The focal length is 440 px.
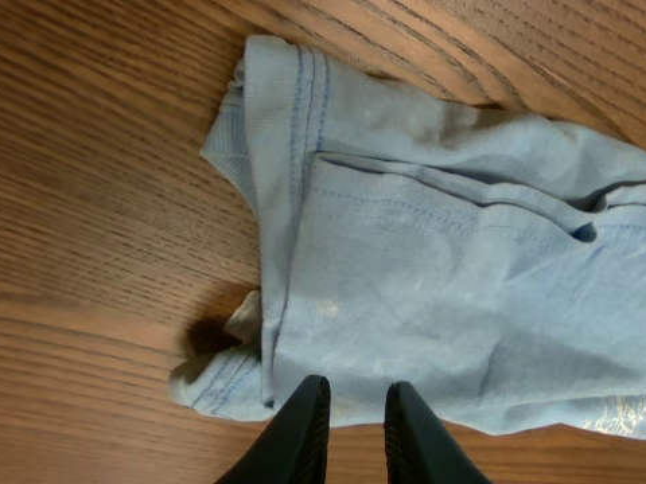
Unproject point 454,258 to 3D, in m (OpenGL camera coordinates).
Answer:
(0.054, -0.007, -0.175)

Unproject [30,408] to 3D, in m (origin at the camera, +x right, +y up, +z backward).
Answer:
(-0.134, -0.077, -0.211)

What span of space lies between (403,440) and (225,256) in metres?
0.126

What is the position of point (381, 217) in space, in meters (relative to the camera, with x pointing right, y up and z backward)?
(0.023, 0.009, -0.165)

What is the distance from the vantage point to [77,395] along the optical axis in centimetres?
21.1

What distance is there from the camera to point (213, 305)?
193 millimetres

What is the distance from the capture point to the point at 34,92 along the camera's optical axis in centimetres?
14.7

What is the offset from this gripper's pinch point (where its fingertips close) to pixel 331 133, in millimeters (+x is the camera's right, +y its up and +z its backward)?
(-4, 72, -58)

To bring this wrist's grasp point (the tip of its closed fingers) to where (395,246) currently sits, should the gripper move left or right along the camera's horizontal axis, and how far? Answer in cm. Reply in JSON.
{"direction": "right", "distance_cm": 2.1}

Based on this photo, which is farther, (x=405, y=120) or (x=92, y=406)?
(x=92, y=406)

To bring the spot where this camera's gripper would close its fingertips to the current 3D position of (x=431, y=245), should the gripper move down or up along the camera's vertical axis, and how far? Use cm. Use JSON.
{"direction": "up", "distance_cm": 3.3}

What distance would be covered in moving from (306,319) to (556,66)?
137 mm

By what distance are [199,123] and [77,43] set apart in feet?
0.136

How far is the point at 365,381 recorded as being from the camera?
19.9 centimetres

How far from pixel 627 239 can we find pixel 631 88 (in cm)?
6.5

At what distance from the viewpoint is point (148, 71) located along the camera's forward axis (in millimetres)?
147

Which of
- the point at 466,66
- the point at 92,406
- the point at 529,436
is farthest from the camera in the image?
the point at 529,436

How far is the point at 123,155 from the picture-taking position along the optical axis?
15.9 centimetres

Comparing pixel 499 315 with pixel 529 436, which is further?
pixel 529 436

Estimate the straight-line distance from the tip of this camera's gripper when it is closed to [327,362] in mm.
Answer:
99

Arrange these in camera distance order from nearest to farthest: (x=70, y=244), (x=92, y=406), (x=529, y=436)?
(x=70, y=244) → (x=92, y=406) → (x=529, y=436)

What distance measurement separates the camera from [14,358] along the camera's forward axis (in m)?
0.197

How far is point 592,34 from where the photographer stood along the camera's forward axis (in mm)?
150

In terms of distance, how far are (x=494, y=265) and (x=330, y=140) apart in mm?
87

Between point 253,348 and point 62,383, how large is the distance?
0.298 ft

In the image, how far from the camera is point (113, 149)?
0.518 ft
